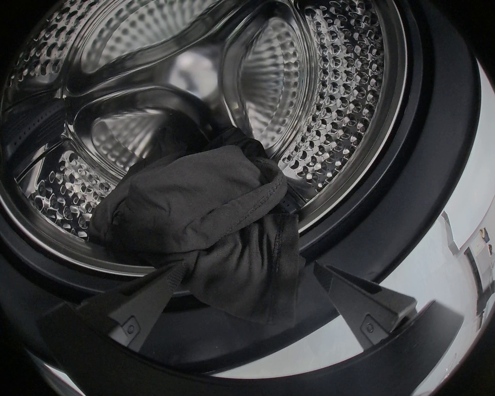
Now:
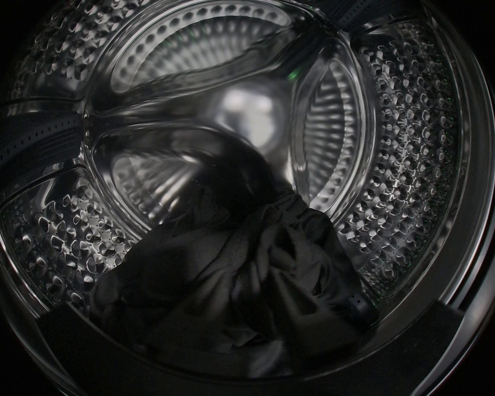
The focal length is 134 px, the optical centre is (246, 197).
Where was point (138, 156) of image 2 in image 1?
[111, 119]
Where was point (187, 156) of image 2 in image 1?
[149, 110]
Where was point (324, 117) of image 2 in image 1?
[263, 66]
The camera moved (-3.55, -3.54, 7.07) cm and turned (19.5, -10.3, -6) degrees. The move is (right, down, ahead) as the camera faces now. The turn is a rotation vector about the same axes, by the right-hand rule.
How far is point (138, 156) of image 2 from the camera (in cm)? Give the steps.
Same point in image 1: (111, 119)
Lens distortion: too large to triangulate
Depth by eye: about 14.8 cm
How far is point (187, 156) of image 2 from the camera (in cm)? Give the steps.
Same point in image 1: (149, 110)
Lens distortion: too large to triangulate
Depth by eye: about 15.0 cm
